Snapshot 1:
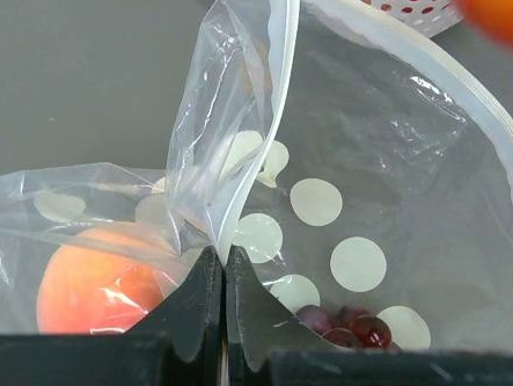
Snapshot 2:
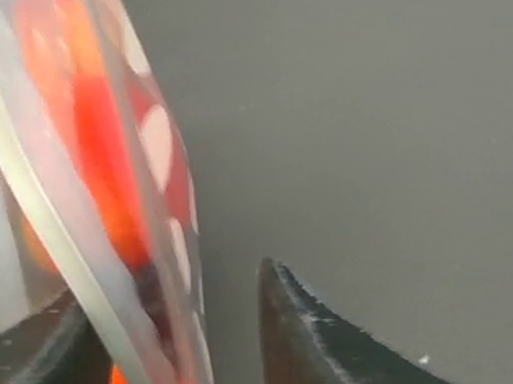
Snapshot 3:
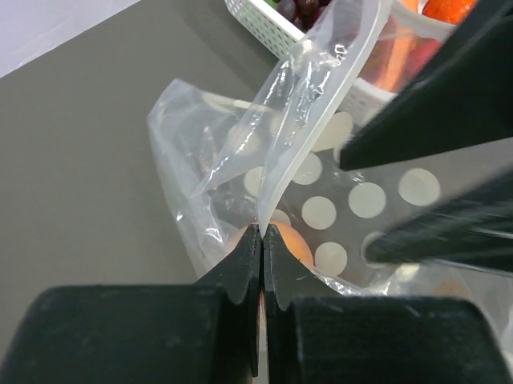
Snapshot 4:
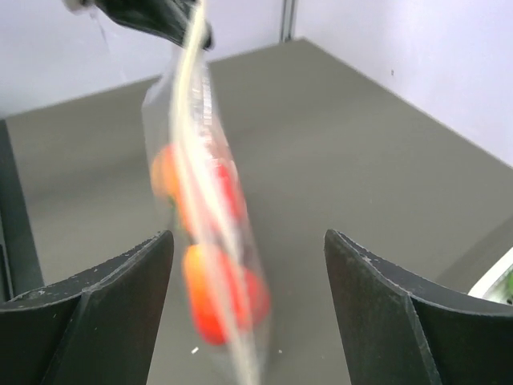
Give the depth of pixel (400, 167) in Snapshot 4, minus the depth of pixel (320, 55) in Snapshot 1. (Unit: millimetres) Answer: 209 mm
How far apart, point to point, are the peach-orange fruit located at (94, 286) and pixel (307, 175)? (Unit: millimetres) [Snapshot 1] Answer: Approx. 145 mm
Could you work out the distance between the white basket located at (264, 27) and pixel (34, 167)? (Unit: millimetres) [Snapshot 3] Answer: Approx. 298 mm
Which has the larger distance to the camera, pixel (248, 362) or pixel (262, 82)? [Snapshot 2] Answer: Pixel (262, 82)
